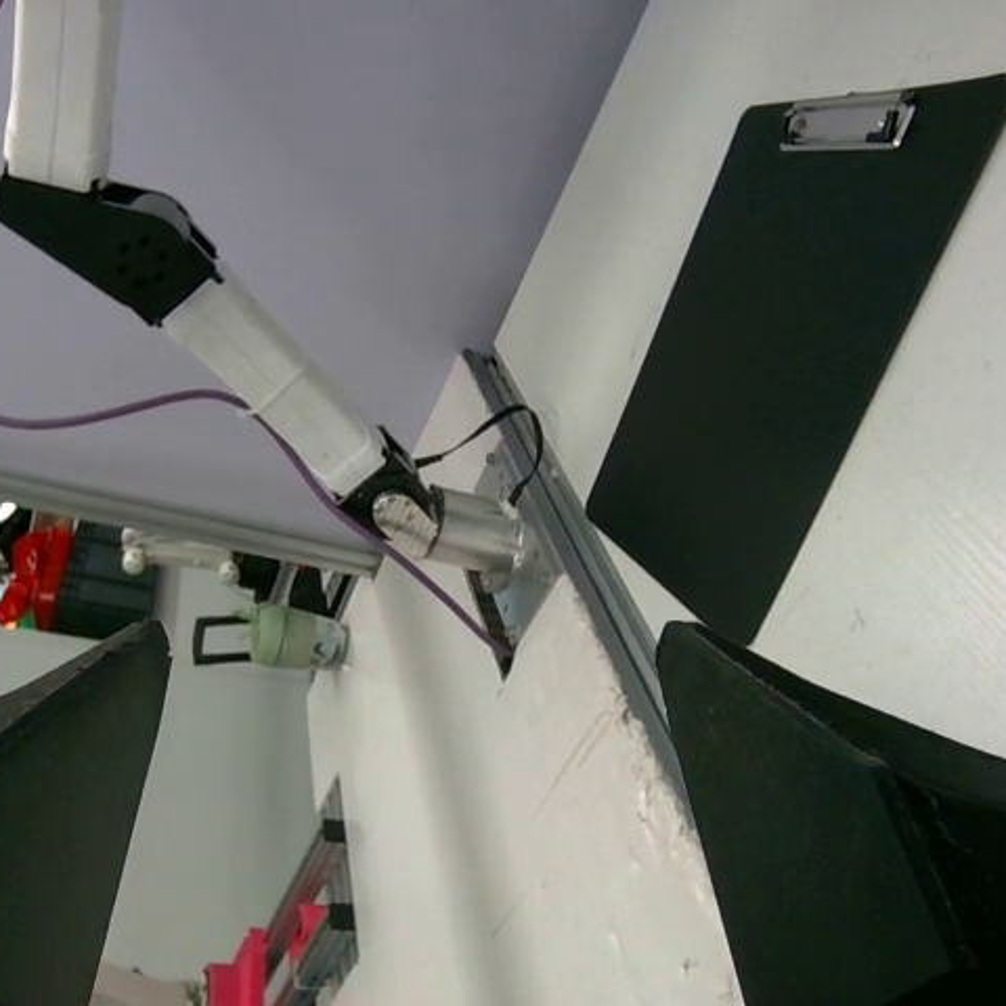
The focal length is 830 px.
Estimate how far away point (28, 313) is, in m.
0.844
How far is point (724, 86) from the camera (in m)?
0.591
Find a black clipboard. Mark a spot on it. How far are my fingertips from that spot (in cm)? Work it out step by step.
Where the fingertips would meet: pixel (410, 638), depth ≈ 14.9 cm
Black clipboard: pixel (841, 193), depth ≈ 45.9 cm
Ahead = object depth - fingertip depth = 45.9 - 14.9 = 31.0 cm
Right of the fingertips ≈ 23.8 cm
Down from the fingertips ≈ -20.1 cm
Distance = √(ahead² + right² + down²) = √(31.0² + 23.8² + (-20.1)²) = 43.9 cm
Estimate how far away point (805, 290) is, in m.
0.470
